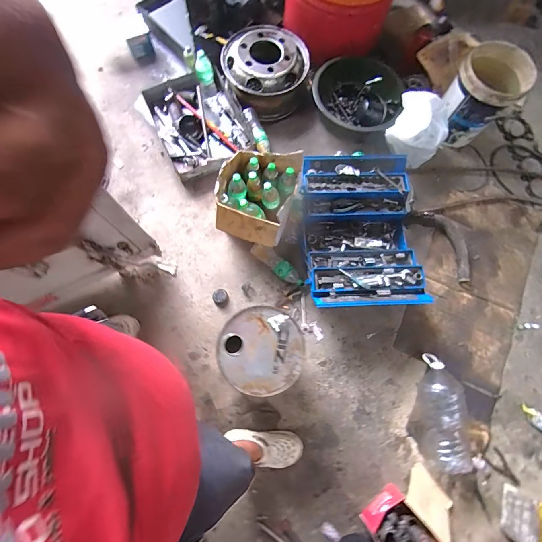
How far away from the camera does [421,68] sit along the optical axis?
1835 mm

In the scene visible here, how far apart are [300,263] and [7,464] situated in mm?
1297

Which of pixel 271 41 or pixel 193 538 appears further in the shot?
pixel 271 41

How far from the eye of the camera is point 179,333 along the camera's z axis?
1342mm

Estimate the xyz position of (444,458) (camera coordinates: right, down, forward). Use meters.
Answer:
(0.637, 0.687, 1.161)

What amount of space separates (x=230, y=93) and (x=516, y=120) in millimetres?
1644

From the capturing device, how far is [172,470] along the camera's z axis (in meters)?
0.312

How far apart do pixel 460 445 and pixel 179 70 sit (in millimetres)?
2121

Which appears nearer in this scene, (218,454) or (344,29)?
(218,454)

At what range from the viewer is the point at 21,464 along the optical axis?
198mm

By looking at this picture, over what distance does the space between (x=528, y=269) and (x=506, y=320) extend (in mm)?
300

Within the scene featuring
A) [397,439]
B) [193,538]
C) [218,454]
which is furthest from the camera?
[397,439]

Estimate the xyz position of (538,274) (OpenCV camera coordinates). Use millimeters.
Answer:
(1293, 15, 1527)

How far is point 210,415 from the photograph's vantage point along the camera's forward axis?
48.49 inches

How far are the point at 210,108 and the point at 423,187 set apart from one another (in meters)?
1.179

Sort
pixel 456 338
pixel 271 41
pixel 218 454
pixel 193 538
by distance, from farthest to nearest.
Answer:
pixel 271 41, pixel 456 338, pixel 218 454, pixel 193 538

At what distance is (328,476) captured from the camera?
4.038 ft

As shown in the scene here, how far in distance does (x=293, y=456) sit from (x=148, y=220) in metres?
1.133

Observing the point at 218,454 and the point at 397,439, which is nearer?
the point at 218,454

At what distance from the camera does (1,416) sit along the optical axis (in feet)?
0.626

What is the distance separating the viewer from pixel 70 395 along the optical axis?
24.2 centimetres

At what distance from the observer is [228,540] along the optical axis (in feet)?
3.808

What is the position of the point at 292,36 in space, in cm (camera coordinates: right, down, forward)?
(11.3, -125.6, 169.6)
